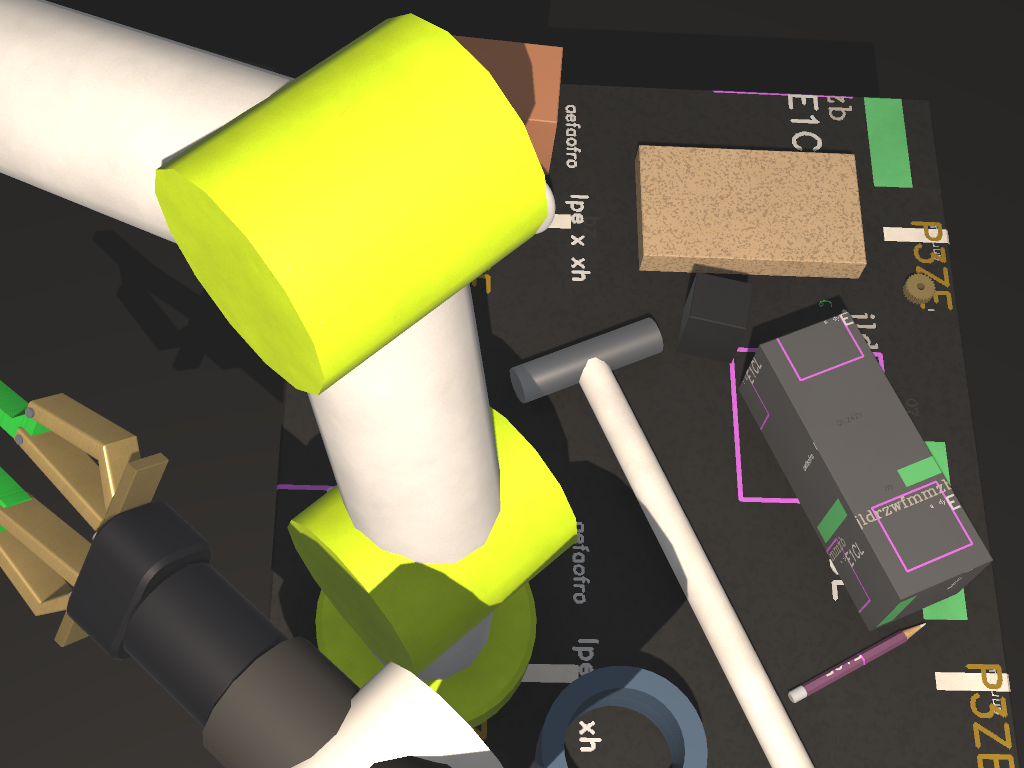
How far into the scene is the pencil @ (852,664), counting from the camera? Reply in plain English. About 105.0 cm.
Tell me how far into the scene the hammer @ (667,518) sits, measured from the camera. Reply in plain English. Roughly 106.7 cm.
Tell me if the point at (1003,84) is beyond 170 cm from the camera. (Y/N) Y
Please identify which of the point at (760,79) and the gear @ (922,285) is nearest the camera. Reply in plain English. The gear @ (922,285) is the nearer one.
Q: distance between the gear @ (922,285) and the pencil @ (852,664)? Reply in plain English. About 30.6 cm apart.
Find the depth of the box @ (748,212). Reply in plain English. Approximately 117.8 cm.
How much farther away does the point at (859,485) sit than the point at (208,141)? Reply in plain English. 42.4 cm.
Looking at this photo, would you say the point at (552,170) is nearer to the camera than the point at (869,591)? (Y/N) N
